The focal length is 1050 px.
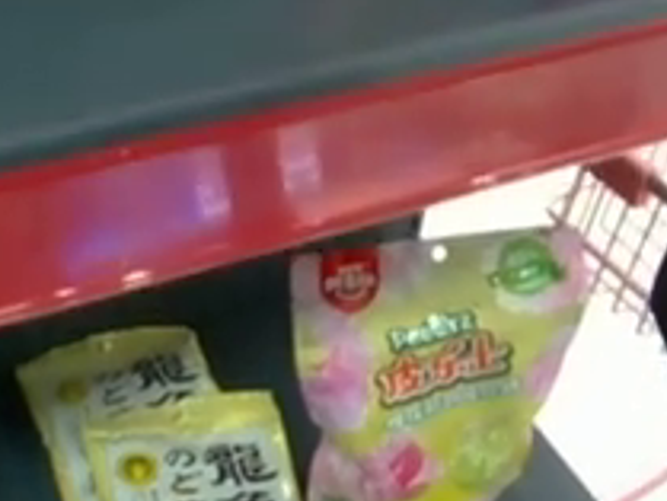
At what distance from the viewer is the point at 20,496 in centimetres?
66.4

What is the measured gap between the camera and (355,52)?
12.63 inches

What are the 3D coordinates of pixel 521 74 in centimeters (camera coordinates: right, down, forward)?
(5.6, -5.3, 34.0)

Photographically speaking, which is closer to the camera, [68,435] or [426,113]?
[426,113]

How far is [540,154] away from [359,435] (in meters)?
0.309

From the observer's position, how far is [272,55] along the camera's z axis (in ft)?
1.038

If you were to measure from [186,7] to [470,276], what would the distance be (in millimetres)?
314

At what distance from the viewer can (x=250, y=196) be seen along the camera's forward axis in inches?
12.12

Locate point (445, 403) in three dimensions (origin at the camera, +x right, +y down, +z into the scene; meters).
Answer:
(0.063, 0.091, 0.632)

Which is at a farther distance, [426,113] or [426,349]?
[426,349]

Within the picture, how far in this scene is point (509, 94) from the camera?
34.0 centimetres

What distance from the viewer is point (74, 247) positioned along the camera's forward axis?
0.937ft

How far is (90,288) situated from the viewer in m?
0.291

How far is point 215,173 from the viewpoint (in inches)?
11.82

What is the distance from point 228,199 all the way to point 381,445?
0.357 m

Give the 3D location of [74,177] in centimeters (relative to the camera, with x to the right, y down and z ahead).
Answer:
(-7.1, -2.0, 28.0)

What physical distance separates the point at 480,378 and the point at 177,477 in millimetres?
200

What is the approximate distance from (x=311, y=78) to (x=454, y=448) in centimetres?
38.8

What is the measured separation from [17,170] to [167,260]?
51mm

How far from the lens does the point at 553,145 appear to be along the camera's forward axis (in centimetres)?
35.6

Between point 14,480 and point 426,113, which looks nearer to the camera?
point 426,113
